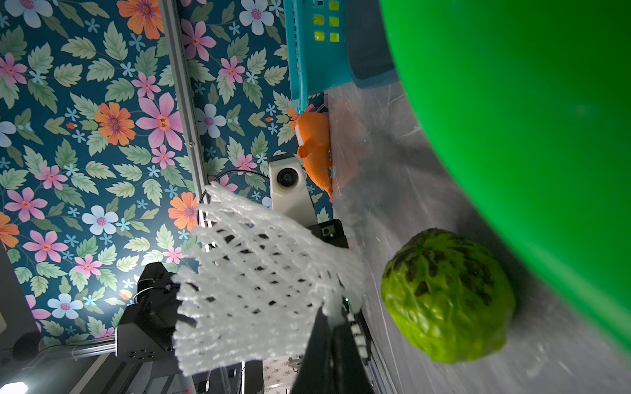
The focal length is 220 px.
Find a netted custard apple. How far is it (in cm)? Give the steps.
Position in the image: (448, 297)
Opposite edges: (406, 337), (494, 259)
Size in the image = √((494 - 406)² + (337 - 259)²) = 118 px
Actual size ≈ 6.4 cm
Distance = focal length × actual size / size in the image = 220 × 6.4 / 118 = 11.9 cm
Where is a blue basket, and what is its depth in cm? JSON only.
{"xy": [314, 18], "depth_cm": 17.1}
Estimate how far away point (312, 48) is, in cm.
17.7
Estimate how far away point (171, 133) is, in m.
0.627
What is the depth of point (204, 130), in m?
0.645
